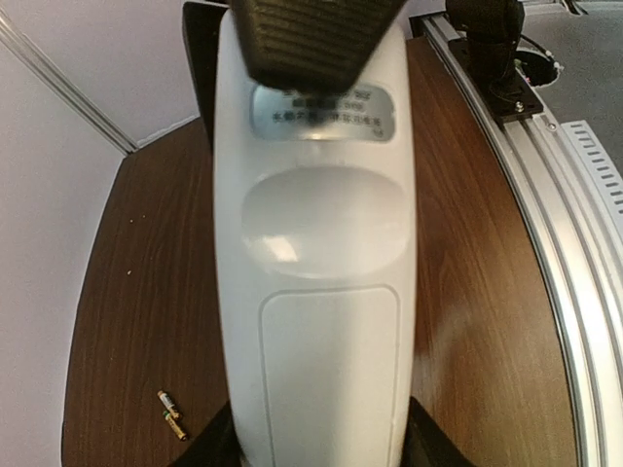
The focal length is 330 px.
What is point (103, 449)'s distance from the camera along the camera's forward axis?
13.16 inches

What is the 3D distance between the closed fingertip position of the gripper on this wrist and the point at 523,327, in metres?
0.227

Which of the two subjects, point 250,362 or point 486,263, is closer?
point 250,362

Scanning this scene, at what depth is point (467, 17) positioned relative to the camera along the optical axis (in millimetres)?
282

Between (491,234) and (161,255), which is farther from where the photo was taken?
(161,255)

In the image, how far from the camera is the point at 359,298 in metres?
0.059

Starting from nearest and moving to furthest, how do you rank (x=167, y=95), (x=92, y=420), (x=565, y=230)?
(x=565, y=230) < (x=92, y=420) < (x=167, y=95)

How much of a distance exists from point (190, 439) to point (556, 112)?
577mm

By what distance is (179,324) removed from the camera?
0.378 meters

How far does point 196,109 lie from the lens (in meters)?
0.666

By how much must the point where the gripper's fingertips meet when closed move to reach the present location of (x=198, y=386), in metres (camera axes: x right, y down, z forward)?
(-0.138, 0.109, 0.236)

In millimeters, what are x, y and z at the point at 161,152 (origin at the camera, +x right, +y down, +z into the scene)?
(-323, -186, 597)

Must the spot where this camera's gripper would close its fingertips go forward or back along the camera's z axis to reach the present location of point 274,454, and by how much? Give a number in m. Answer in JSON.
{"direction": "back", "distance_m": 0.032}

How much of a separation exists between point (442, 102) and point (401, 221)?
0.397m

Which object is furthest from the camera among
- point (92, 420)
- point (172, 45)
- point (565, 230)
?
point (172, 45)

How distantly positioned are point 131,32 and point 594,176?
771 millimetres

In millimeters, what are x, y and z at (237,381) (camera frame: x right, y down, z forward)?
(-17, 29, 62)

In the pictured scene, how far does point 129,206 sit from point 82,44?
37.6 cm

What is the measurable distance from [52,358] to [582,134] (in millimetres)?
860

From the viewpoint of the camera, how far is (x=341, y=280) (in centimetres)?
5.8

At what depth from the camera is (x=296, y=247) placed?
0.189 ft

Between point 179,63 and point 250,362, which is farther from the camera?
point 179,63

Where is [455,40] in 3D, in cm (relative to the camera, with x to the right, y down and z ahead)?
(21.5, -32.3, 42.2)

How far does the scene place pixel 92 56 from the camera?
501 millimetres

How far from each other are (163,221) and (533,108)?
0.553m

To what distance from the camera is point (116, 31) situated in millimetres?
464

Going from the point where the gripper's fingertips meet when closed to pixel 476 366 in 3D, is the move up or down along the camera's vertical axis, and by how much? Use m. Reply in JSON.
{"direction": "down", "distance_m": 0.050}
